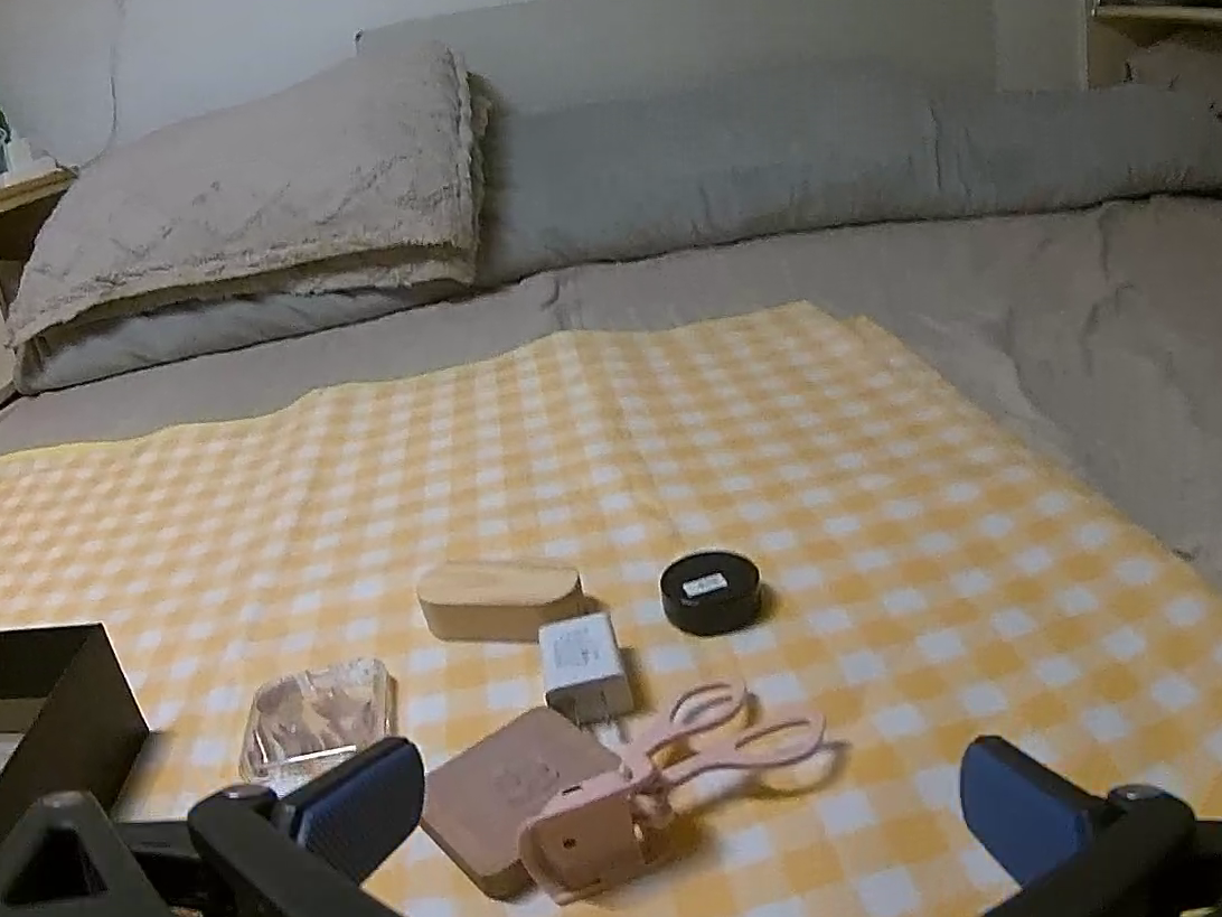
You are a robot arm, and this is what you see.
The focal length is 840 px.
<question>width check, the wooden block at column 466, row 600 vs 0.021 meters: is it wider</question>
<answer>Yes</answer>
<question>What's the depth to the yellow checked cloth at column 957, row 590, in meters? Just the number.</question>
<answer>0.405</answer>
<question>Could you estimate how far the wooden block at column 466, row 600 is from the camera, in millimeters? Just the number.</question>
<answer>401</answer>
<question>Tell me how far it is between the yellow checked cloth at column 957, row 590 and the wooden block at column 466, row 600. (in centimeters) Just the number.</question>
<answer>24.5</answer>
